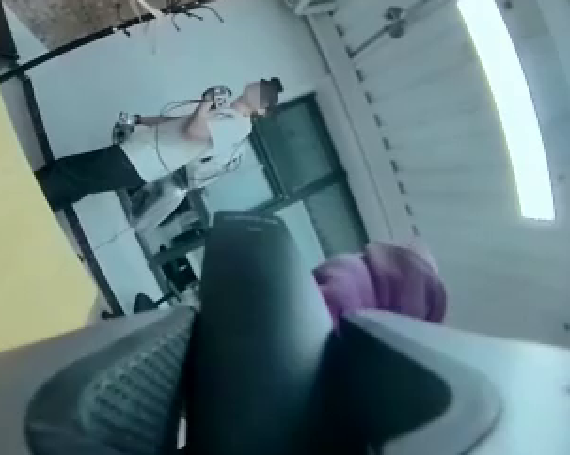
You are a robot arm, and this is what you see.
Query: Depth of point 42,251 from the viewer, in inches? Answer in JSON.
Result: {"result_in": 19.1}
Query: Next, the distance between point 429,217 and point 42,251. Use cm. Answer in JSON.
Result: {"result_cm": 278.2}
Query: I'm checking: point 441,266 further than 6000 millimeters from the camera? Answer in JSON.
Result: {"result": false}
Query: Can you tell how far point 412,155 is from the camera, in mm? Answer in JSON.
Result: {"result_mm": 2357}
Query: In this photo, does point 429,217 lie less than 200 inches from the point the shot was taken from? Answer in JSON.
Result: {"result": true}
